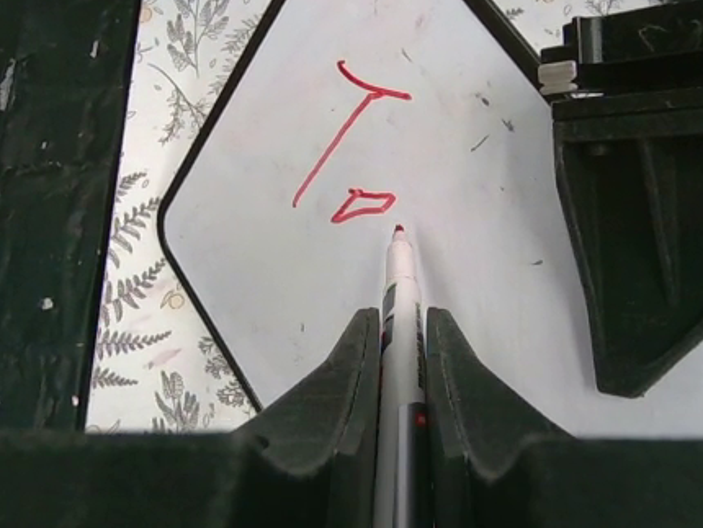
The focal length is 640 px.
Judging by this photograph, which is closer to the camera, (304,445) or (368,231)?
(304,445)

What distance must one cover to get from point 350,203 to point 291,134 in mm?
38

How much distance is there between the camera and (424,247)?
217 mm

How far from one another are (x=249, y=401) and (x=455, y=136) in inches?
6.90

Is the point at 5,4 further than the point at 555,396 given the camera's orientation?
Yes

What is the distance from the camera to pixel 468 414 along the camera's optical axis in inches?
3.37

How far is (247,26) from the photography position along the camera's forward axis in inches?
14.74

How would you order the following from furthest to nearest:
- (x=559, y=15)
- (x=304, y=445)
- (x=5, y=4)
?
(x=5, y=4)
(x=559, y=15)
(x=304, y=445)

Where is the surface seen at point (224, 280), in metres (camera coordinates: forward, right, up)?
(0.306, -0.058, -0.007)

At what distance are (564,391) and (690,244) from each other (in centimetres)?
6.3

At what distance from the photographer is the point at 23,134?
367 millimetres

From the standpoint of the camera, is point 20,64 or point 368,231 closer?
point 368,231

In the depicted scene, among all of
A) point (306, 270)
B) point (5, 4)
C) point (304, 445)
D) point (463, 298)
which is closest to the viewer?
point (304, 445)

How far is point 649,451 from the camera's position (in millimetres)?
33

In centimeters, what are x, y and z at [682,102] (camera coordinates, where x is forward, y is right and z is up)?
(12.7, 6.9, 3.4)

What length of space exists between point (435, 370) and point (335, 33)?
0.155 metres

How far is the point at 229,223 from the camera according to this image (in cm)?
29.2

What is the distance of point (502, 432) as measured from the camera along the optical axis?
78 millimetres

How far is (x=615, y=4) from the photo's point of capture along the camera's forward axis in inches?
14.37

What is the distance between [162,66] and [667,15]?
30.9cm

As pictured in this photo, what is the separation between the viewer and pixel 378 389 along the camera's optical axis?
11.0 cm

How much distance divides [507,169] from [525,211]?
14 mm

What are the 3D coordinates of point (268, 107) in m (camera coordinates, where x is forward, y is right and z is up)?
(0.257, -0.032, 0.062)
